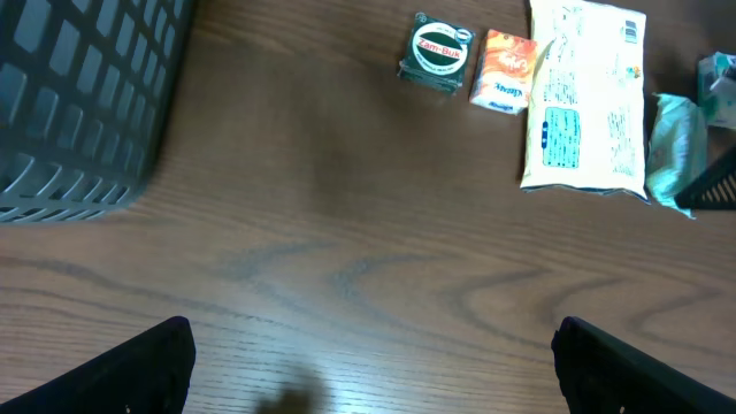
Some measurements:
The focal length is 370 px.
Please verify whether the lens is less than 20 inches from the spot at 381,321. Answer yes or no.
yes
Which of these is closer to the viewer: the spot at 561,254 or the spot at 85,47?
The spot at 85,47 is closer to the camera.
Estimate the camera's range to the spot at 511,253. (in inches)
I'd estimate 14.5 inches.
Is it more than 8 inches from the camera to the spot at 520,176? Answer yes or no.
yes
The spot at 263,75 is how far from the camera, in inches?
Roughly 14.3 inches.
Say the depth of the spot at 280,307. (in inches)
The spot at 280,307 sits about 13.3 inches away.
